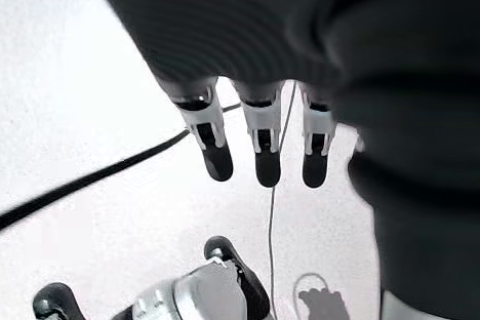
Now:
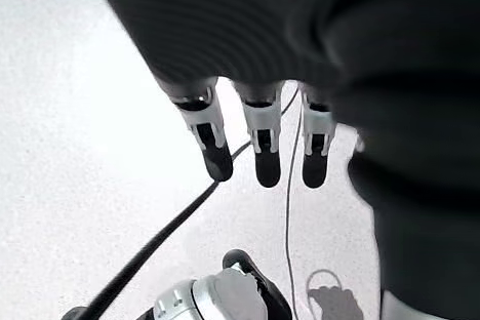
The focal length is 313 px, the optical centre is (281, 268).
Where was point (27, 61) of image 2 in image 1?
[18, 29]
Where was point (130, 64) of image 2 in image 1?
[123, 39]
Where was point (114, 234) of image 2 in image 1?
[95, 212]
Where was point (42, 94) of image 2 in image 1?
[31, 64]
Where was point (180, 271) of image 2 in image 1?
[161, 255]
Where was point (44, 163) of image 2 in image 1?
[28, 135]
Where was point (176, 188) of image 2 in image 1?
[163, 170]
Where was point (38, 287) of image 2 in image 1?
[13, 262]
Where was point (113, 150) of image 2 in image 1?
[100, 126]
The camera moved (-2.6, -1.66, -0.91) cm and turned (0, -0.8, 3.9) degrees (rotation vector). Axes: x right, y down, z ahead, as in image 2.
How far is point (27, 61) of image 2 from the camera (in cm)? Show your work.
Match in image 1: (18, 29)
Lens distortion: too large to triangulate
Depth by eye ~ 61.5 cm
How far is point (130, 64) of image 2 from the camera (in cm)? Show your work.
Match in image 1: (123, 39)
Lens distortion: too large to triangulate
Depth by eye ~ 62.2 cm
